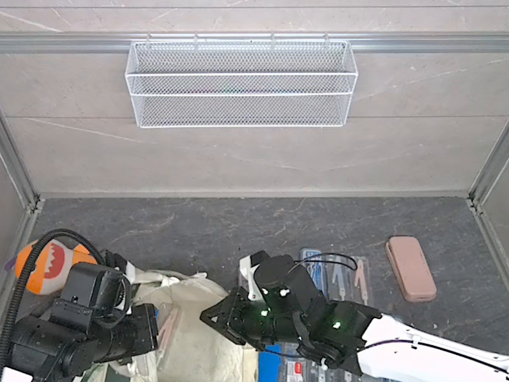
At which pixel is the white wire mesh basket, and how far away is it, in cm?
(273, 77), 92.5 cm
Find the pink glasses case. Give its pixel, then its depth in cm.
(417, 281), 104.4 cm
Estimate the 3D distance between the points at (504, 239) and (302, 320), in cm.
85.2
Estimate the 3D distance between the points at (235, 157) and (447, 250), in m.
0.560
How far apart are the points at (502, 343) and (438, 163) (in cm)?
46.6
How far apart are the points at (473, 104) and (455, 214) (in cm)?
28.1
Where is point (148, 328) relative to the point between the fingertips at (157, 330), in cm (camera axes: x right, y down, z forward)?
0.6, -2.5, -10.7
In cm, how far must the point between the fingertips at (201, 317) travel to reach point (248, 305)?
11.0
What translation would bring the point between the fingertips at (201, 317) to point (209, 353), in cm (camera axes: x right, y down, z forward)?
0.7, 9.1, 12.4
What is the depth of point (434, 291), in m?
1.027
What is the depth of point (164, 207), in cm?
121.6
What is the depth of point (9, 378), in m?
0.467
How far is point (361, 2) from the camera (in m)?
0.892
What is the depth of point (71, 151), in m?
1.173
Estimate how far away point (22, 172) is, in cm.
119.3
